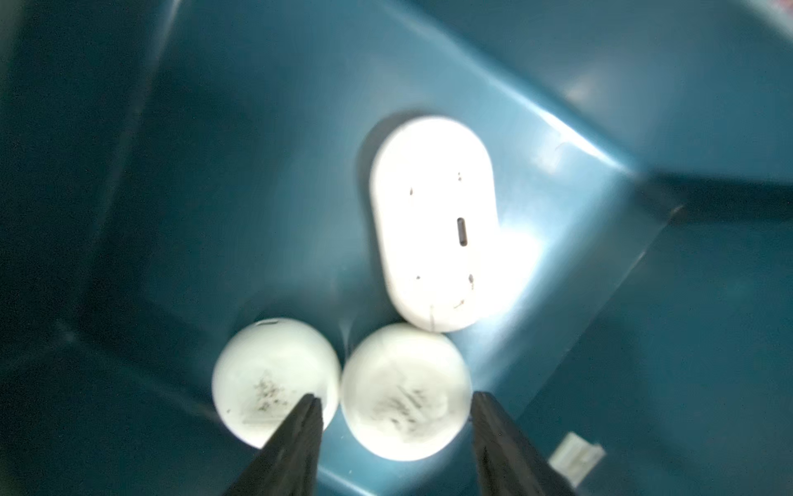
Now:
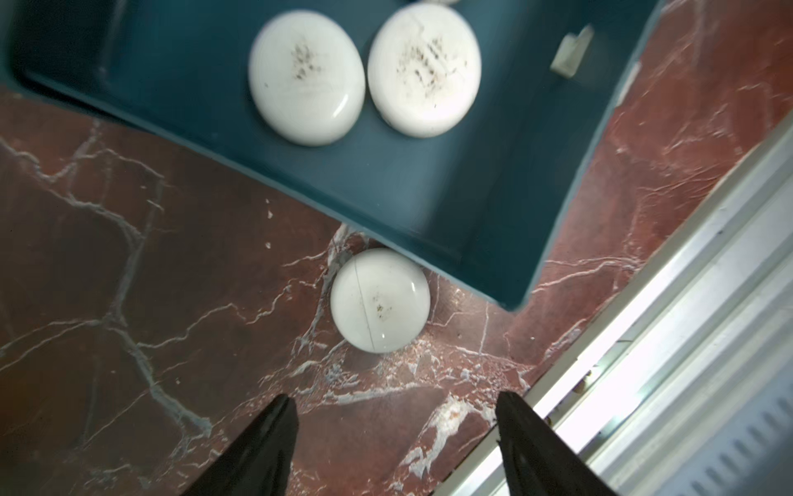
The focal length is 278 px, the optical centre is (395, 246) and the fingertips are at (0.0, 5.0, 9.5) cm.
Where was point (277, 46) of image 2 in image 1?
[240, 378]
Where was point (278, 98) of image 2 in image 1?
[240, 424]
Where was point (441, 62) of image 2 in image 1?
[423, 412]
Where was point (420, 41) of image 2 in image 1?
[400, 392]
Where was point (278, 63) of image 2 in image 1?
[241, 394]
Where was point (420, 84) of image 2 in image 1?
[397, 432]
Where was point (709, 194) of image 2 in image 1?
out of view
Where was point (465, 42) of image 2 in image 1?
[454, 388]
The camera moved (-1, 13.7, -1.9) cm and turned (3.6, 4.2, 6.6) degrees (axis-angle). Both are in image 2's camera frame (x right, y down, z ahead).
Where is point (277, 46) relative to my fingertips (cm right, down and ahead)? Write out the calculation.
In image 1: (240, 378)
Lens distortion: small
With the camera's turn undone = (240, 378) rotated by (-3.6, -4.2, -6.6) degrees = (225, 426)
Shift in y = 426 - 46 = 380 px
Pixels from centre = 426 - 246 = 180 px
Depth = (focal length · move down - pixels from centre · move ahead) / shift = (278 · 13.7 - 180 · (-1.9)) / 380 = (3808.6 - (-342)) / 380 = 4150.6 / 380 = 10.9 cm
Right of the camera ≈ -4.6 cm
Down from the camera ≈ -7.4 cm
Offset = (right, down, depth) - fingertips = (-4.6, -7.4, 10.9) - (0.0, 5.0, 9.5) = (-4.6, -12.4, 1.4) cm
Between the fingers? no
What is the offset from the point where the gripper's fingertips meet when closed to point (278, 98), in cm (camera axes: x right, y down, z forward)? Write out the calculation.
In image 1: (240, 424)
Lens distortion: small
With the camera's turn undone = (240, 424) rotated by (-3.6, -4.2, -6.6) degrees = (229, 478)
Shift in y = 478 - 98 = 380 px
Pixels from centre = 478 - 246 = 232 px
Depth = (focal length · move down - pixels from centre · move ahead) / shift = (278 · 13.7 - 232 · (-1.9)) / 380 = (3808.6 - (-440.8)) / 380 = 4249.4 / 380 = 11.2 cm
Right of the camera ≈ -4.7 cm
Down from the camera ≈ -5.6 cm
Offset = (right, down, depth) - fingertips = (-4.7, -5.6, 11.2) - (0.0, 5.0, 9.5) = (-4.7, -10.6, 1.7) cm
Between the fingers? no
